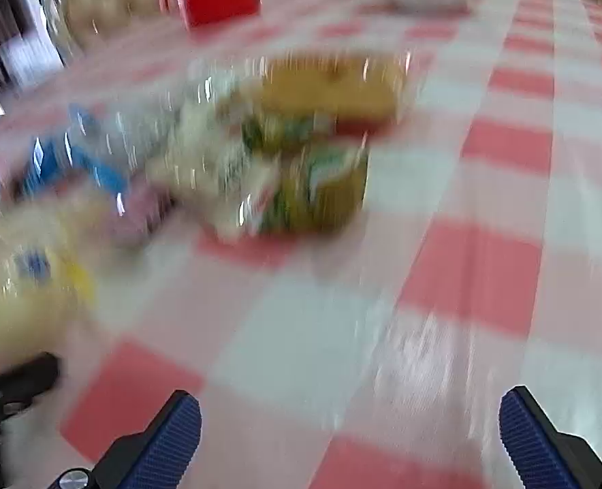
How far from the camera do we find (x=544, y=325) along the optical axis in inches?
5.55

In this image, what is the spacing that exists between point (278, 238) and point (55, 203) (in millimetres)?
212

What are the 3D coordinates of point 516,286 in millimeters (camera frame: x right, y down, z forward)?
(89, 16, 157)

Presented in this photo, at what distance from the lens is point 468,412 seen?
0.410 ft

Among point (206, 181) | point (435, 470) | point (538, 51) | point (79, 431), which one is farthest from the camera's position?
point (538, 51)

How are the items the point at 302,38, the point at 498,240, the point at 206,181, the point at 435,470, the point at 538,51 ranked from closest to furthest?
the point at 435,470, the point at 498,240, the point at 206,181, the point at 538,51, the point at 302,38

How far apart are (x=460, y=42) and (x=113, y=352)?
416 mm

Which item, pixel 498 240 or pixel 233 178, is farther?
pixel 233 178

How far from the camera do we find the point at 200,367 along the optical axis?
0.530ft

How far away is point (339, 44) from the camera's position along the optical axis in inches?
16.59

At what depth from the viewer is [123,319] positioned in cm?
19.0

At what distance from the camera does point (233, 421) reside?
141mm

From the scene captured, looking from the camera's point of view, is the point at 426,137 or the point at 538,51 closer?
the point at 426,137

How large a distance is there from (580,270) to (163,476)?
0.581 feet

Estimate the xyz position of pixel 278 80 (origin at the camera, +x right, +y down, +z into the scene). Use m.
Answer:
(-0.017, -0.109, 0.264)

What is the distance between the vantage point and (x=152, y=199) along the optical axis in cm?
22.6

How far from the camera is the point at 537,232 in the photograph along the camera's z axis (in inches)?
6.94

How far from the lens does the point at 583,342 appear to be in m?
0.131

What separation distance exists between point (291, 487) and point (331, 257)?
0.338 ft

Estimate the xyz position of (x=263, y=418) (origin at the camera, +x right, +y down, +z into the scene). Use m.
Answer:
(-0.015, 0.061, 0.140)

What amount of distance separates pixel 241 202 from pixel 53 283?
0.352 ft

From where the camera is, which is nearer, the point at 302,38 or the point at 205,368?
the point at 205,368

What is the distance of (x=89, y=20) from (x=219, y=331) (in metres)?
1.392
